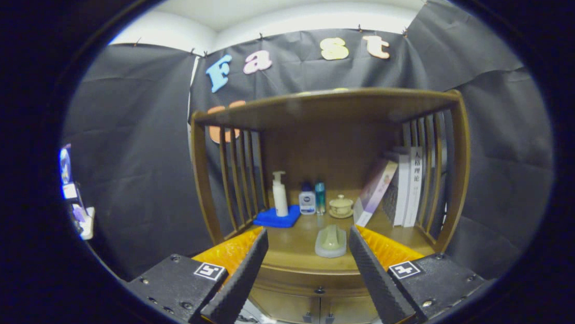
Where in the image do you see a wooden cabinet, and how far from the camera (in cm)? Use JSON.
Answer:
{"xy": [328, 109], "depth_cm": 32.7}

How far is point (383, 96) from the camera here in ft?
0.71

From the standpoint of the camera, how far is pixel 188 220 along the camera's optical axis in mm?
967

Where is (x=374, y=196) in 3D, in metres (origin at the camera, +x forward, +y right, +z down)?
(0.406, 0.237, 0.109)

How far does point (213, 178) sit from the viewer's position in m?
1.11

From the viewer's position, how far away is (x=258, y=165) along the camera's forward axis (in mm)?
658

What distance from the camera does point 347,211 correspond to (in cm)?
51.4

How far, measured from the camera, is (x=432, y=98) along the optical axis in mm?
184

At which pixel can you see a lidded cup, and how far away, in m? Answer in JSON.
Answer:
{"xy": [341, 206], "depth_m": 0.513}

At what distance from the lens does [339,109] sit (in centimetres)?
32.5

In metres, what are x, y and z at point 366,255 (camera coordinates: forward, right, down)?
(0.085, 0.051, 0.073)

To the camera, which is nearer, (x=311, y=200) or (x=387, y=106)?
(x=387, y=106)

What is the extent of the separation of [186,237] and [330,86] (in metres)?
1.53

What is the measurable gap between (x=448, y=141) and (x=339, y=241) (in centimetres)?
91.9

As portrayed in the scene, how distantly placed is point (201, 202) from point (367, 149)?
54.4 cm

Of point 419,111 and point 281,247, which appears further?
point 281,247

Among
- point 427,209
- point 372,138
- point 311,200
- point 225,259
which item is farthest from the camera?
point 311,200

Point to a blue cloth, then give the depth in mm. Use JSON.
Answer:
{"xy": [278, 216], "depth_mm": 556}

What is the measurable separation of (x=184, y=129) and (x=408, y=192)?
4.345 ft

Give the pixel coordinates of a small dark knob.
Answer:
(319, 290)

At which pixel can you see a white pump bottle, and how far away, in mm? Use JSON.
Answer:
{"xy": [280, 194], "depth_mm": 577}

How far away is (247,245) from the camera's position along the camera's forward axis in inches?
4.25
